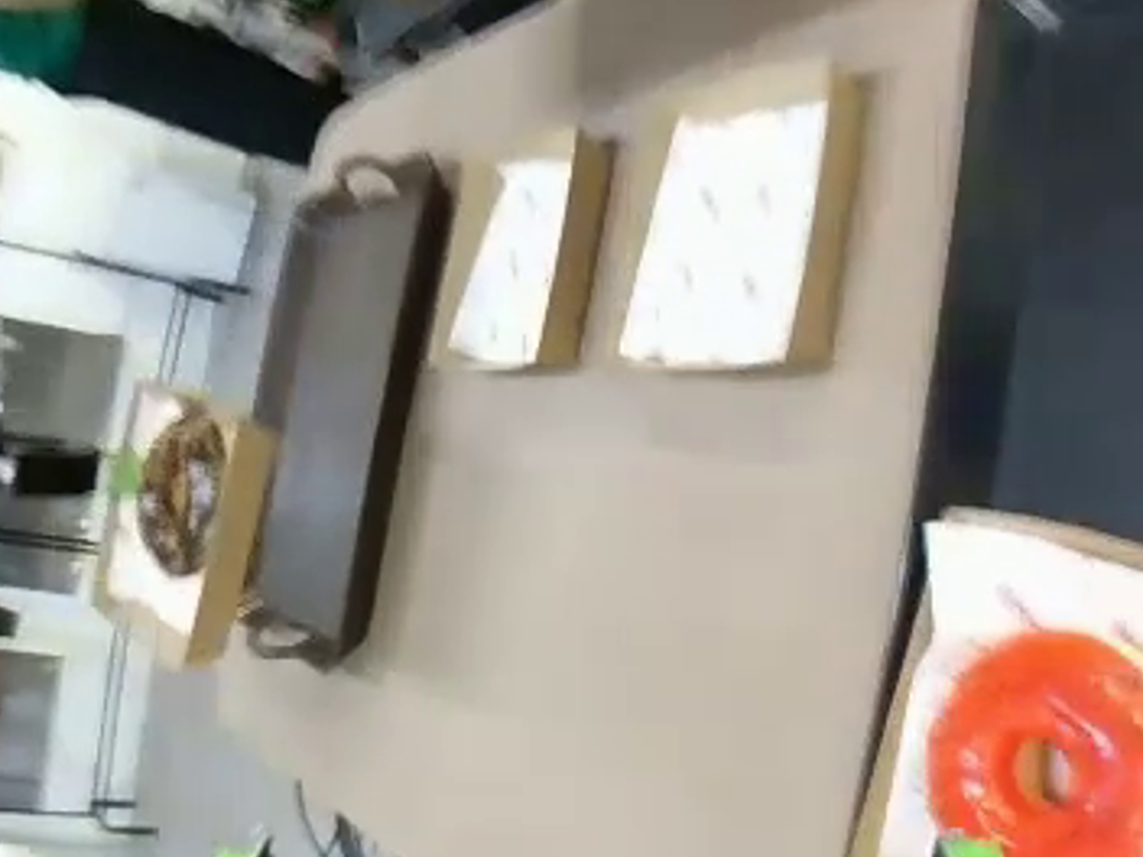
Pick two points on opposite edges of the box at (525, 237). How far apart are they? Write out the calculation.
Actual span ≈ 14.6 cm
Opposite edges: (505, 368), (541, 140)
Apparent span = √((541 - 505)² + (368 - 140)²) = 231 px
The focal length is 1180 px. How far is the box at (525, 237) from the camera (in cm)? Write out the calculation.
Distance from the camera = focal length × actual span / apparent span = 1180 × 14.6 / 231 = 74.6 cm
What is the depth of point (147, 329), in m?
3.830
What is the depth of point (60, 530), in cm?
375.3
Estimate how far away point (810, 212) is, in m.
0.494
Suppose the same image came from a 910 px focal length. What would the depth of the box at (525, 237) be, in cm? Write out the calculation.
Distance from the camera = focal length × actual span / apparent span = 910 × 14.6 / 231 = 57.5 cm
